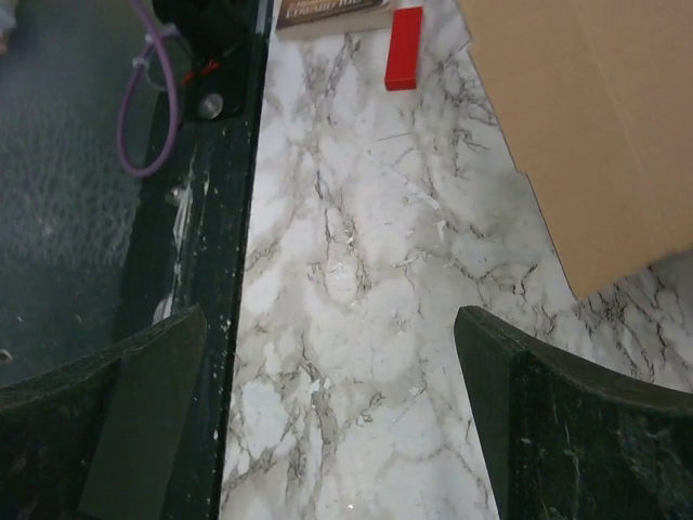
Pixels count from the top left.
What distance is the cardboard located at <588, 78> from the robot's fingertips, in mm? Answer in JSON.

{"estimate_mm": 168}

